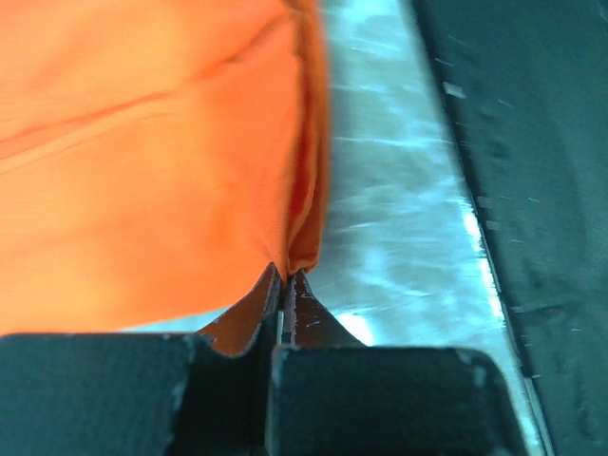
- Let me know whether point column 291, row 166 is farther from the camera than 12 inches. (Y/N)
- N
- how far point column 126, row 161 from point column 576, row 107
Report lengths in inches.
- About 8.2 inches, straight-line.
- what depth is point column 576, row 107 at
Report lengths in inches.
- 6.0 inches or so.
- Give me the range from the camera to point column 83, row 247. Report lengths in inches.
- About 7.9 inches.
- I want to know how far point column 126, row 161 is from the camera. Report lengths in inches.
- Estimated at 7.6 inches.
